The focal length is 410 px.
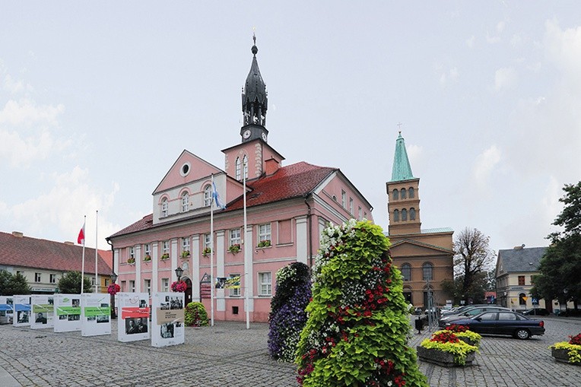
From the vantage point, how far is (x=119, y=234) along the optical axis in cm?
3969

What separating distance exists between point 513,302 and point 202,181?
206ft

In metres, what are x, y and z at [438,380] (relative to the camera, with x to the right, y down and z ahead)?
(3.42, 4.32, 9.42)

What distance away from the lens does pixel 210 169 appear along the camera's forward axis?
3381 centimetres

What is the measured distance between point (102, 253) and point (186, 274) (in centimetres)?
4949

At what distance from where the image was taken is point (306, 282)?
41.8ft

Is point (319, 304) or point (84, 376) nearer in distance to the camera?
point (319, 304)

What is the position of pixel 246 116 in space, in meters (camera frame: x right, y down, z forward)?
(-4.09, -7.19, 38.16)

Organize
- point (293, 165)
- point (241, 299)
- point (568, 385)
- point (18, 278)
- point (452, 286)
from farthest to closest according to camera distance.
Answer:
point (452, 286) → point (18, 278) → point (293, 165) → point (241, 299) → point (568, 385)

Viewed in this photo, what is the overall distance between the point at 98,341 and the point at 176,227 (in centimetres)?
1733

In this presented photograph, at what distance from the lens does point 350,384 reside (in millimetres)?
5816

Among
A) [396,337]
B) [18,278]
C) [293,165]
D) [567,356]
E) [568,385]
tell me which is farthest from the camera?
[18,278]

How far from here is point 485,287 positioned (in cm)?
6625

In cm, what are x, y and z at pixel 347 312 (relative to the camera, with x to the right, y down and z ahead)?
(86, 180, 617)

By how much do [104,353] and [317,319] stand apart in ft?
35.4

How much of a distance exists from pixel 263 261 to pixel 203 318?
5885 millimetres

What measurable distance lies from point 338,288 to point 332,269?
31 centimetres

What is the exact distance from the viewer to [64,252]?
6272cm

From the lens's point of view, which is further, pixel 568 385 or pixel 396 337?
pixel 568 385

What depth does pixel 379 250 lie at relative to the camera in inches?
253

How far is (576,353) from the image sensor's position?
11383 millimetres

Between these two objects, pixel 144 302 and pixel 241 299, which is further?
pixel 241 299

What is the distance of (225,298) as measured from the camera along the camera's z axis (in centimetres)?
3030
